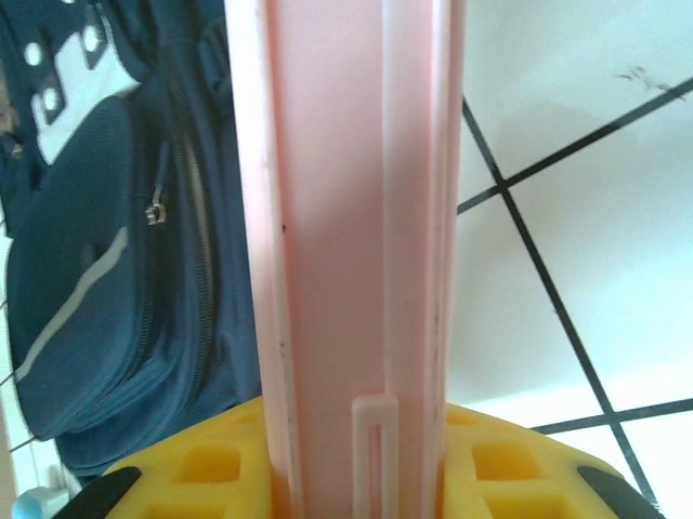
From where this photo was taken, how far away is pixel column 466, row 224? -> 19.1 cm
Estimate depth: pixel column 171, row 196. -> 19.6 cm
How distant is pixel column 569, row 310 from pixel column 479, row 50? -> 11.6 cm
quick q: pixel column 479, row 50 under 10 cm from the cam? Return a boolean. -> False
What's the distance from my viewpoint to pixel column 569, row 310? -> 16.8 cm
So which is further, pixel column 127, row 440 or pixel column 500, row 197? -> Pixel column 127, row 440
